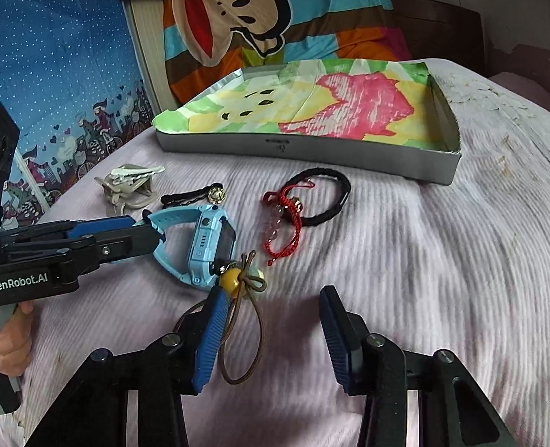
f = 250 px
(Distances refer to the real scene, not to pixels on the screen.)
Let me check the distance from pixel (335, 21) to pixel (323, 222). Looks like 134.4 cm.
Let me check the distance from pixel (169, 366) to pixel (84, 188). Looks like 27.7 cm.
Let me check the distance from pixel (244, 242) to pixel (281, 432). Looks like 12.0 cm.
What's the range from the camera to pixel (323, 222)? 16.3 cm from the camera.
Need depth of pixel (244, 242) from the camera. Approximately 16.8 cm.
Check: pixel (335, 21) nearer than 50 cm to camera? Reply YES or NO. NO
